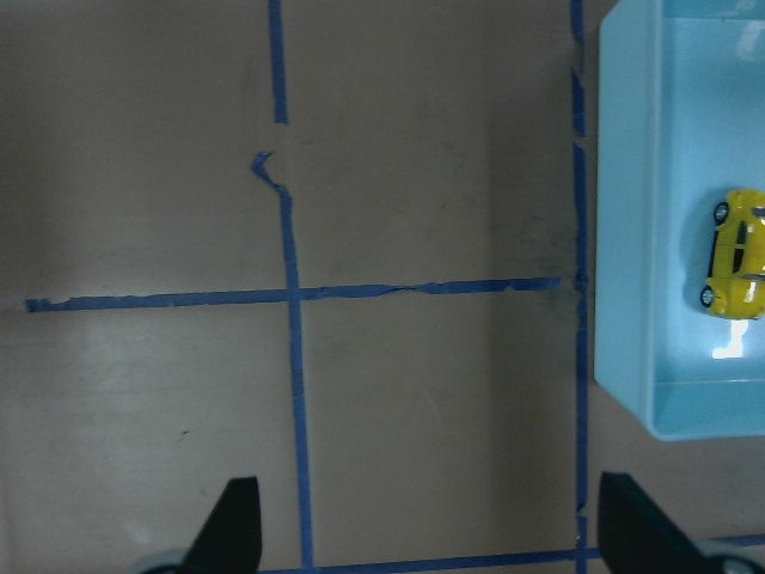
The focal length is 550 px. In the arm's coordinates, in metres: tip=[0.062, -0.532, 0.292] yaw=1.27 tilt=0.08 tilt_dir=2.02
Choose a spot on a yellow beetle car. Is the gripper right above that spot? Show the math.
Yellow beetle car: at (734, 292)
Spot straight below the gripper: (380, 344)
Gap right in the picture: about 0.282 m
Gap up in the picture: about 0.038 m
Picture right, in the arm's axes = (cos(yaw), sin(yaw)) = (cos(1.27), sin(1.27)) = (0.296, 0.955)
Picture up, in the arm's axes = (-sin(yaw), cos(yaw)) = (-0.955, 0.296)
Move = gap right * picture right + gap up * picture up = 0.282 * (0.296, 0.955) + 0.038 * (-0.955, 0.296) = (0.047, 0.281) m
Target = tip + move = (0.062, -0.532) + (0.047, 0.281) = (0.109, -0.251) m
Length of the move = sqrt(0.047^2 + 0.281^2) = 0.285 m
Lined up (within 0.02 m)? 0.285 >= 0.02, so no
